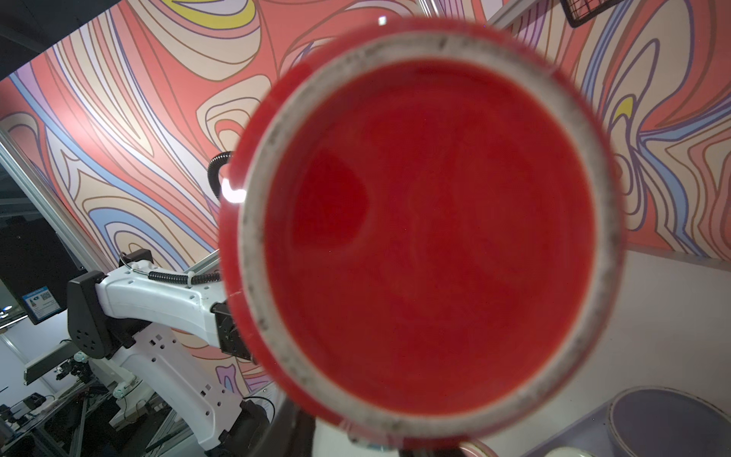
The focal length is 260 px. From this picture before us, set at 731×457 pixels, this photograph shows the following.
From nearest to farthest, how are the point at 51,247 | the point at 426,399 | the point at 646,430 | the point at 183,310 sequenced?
the point at 426,399 < the point at 646,430 < the point at 183,310 < the point at 51,247

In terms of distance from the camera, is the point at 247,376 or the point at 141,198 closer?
the point at 141,198

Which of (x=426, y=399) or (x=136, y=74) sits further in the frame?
(x=136, y=74)

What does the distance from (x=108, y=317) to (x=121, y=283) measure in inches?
2.24

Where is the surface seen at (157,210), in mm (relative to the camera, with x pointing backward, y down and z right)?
(-658, -43, -496)

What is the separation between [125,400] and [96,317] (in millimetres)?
1117

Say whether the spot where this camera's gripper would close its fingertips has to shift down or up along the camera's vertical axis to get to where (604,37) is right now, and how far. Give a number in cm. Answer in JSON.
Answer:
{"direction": "up", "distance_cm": 32.2}

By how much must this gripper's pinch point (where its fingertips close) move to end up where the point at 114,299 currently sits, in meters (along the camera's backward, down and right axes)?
(-0.222, 0.032, -0.291)

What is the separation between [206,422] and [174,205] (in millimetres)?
493

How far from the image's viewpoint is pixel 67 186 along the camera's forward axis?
628mm

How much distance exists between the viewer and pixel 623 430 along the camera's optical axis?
21.1 centimetres

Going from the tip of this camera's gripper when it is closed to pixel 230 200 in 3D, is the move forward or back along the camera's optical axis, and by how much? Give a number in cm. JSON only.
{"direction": "back", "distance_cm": 3.4}

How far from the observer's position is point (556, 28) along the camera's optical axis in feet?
1.445

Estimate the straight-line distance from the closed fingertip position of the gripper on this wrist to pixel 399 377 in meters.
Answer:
0.037

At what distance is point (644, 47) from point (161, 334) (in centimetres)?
79.3

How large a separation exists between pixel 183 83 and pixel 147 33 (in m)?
0.121

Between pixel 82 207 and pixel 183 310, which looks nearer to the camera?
pixel 183 310

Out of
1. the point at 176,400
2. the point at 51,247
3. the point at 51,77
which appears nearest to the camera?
the point at 176,400

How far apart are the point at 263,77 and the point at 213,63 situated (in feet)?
0.388

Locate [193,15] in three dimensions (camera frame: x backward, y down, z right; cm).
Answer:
(-60.1, -46.7, -36.9)

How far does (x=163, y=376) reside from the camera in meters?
0.365

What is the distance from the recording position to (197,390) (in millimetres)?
384

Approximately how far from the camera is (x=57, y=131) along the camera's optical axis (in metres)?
0.608

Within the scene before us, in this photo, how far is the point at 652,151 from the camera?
15.79 inches

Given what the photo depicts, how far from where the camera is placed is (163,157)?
64.0 cm

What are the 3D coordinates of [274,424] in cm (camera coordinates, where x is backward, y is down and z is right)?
(-6.6, 4.7, -2.0)

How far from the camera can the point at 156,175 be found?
645mm
